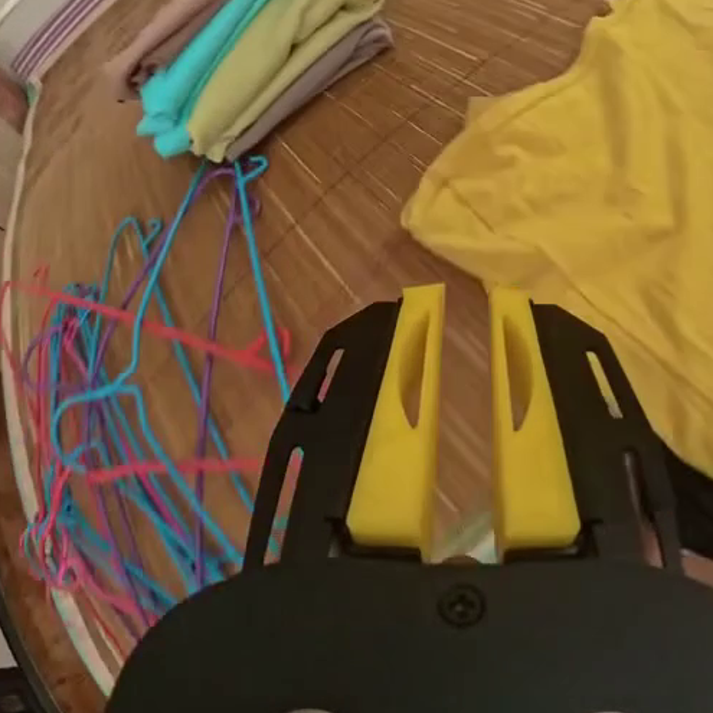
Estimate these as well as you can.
Is the surface at (667, 362) nearer to the camera than the surface at (144, 465), or the other way round?
Answer: The surface at (667, 362).
Now find how far the surface at (144, 465) is from the surface at (355, 173). Report lengths in meters.
Answer: 0.286 metres.
From where this photo was taken, how far away is the surface at (209, 25) (meters)?
Answer: 0.279 metres.
What's the distance to the surface at (324, 205) from the camera position (meters)?
Answer: 0.327 metres.
Need depth of the surface at (355, 173) from the camera. Report lengths in meters.
Answer: 0.322 metres.
From the camera, how far is the surface at (657, 254) (meters)?
Answer: 0.195 metres.
